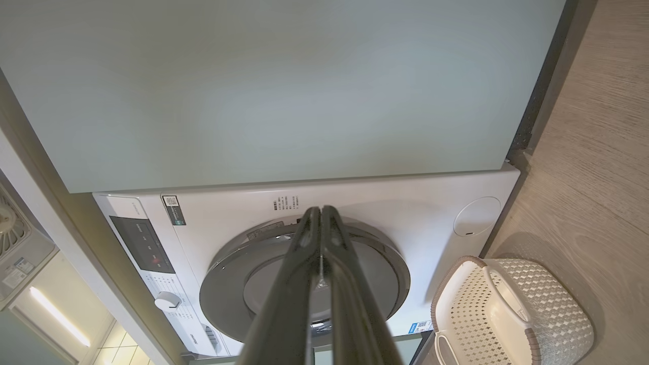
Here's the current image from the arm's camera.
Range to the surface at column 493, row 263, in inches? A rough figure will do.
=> 18 in, roughly.
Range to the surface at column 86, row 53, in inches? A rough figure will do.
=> 12 in, roughly.
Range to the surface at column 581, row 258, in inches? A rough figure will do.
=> 16 in, roughly.
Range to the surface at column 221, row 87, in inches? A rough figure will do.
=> 13 in, roughly.
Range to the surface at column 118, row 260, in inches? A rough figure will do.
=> 20 in, roughly.
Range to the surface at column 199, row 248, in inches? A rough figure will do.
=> 19 in, roughly.
